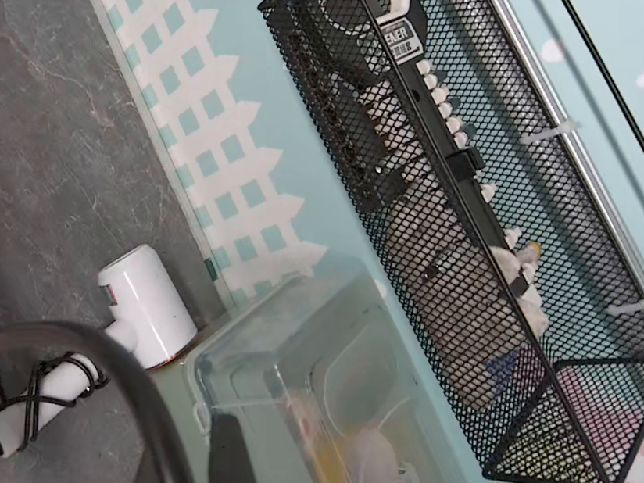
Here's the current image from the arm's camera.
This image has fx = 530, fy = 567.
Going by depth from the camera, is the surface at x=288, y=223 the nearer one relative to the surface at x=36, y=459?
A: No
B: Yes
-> A: No
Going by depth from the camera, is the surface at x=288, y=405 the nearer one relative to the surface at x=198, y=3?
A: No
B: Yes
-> B: Yes
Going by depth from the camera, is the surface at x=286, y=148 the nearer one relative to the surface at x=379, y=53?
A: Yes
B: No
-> B: No
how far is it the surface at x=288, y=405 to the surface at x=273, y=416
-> 2.0 centimeters.
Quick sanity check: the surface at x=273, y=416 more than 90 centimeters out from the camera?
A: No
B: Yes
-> A: No
